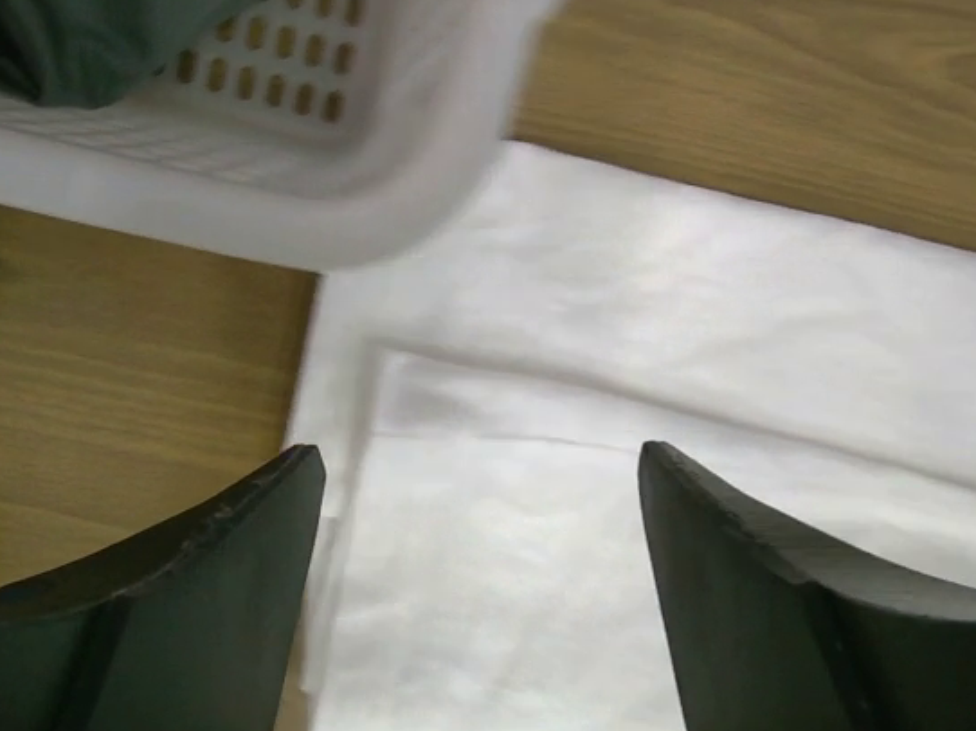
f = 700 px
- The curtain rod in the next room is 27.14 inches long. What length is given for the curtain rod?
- 27.14 inches
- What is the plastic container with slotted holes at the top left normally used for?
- Holding or carrying items such as laundry
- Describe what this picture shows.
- Two dark gripper fingers reach over a folded white cloth on a wood-grain surface, beside a white plastic basket with dark green fabric in it.
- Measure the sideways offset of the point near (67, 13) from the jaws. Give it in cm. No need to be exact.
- left by 10cm
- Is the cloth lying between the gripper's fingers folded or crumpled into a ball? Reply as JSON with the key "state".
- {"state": "folded"}
